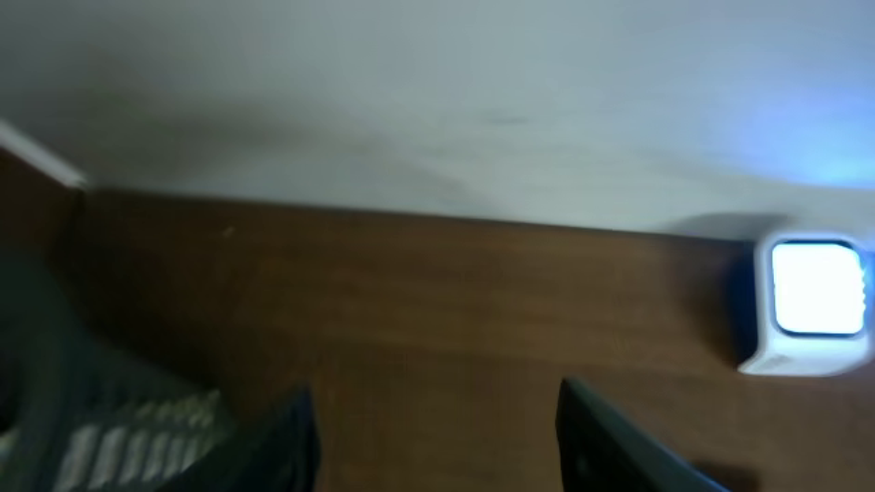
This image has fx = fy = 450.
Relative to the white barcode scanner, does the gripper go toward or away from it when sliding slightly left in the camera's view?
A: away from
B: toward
A
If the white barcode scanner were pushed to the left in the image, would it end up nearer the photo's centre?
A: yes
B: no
A
